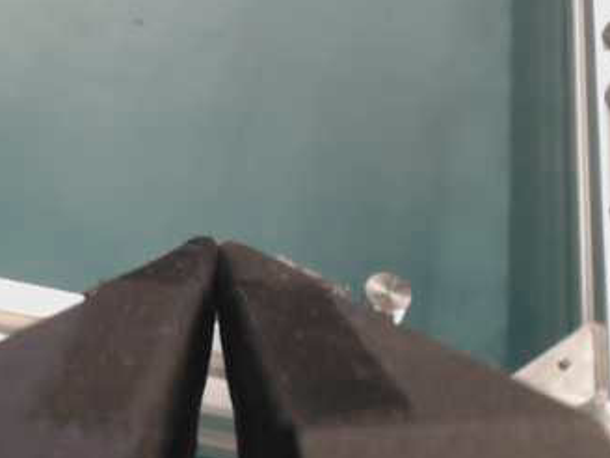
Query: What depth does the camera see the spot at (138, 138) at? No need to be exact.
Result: Approx. 43 centimeters
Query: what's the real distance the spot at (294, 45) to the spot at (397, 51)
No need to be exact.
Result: Approx. 4 centimeters
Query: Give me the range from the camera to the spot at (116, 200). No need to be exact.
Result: Approx. 41 centimeters
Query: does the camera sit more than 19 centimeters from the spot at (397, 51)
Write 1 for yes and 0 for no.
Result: 1
